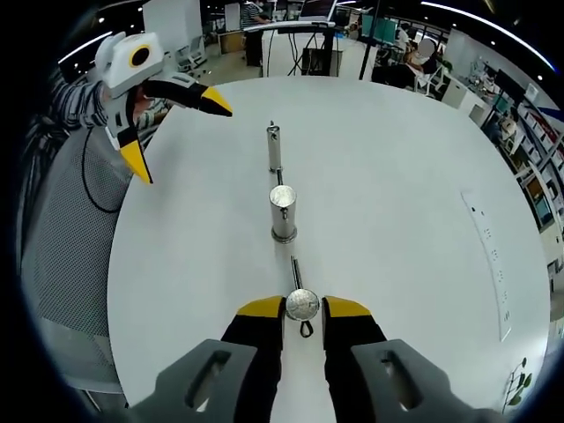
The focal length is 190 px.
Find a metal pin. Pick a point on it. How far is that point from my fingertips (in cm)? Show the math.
Where the fingertips would meet: pixel (298, 301), depth ≈ 12.5 cm
Metal pin: pixel (283, 196), depth ≈ 13.3 cm
Forward = object depth − fingertip depth = 13.3 − 12.5 = 0.8 cm
Right of the fingertips ≈ -1.1 cm
Down from the fingertips ≈ -7.6 cm
Straight-line distance = √(forward² + right² + down²) = √(0.8² + (-1.1)² + (-7.6)²) = 7.7 cm
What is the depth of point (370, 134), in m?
0.283
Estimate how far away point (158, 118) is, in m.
0.603
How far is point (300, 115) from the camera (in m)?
0.301
